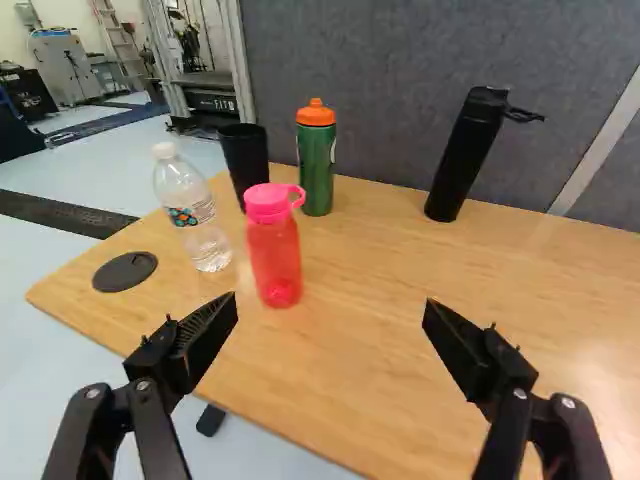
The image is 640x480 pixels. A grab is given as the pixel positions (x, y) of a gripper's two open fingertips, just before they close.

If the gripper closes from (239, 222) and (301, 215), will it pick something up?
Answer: Yes

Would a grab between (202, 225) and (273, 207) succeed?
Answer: No

